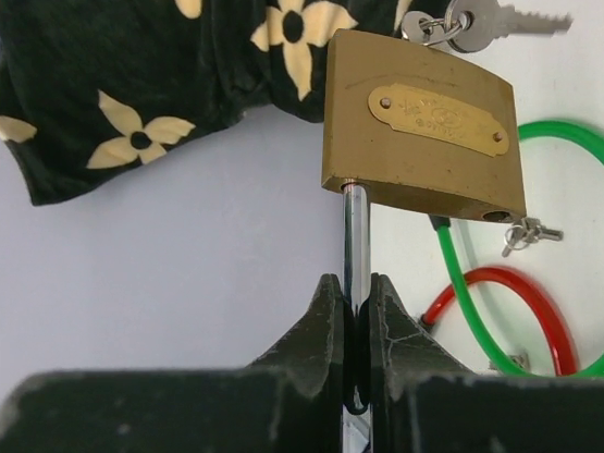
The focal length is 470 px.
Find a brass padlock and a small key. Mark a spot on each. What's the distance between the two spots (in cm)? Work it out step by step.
Brass padlock: at (419, 144), depth ≈ 13.2 cm
Small key: at (490, 21), depth ≈ 15.6 cm
Gap across the image ≈ 5.3 cm
Depth gap = 15.6 − 13.2 = 2.4 cm
Straight-line distance = √(gap across the image² + depth gap²) = √(5.3² + 2.4²) = 5.8 cm
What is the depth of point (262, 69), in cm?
57.5
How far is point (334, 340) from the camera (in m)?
0.092
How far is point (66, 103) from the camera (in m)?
0.605
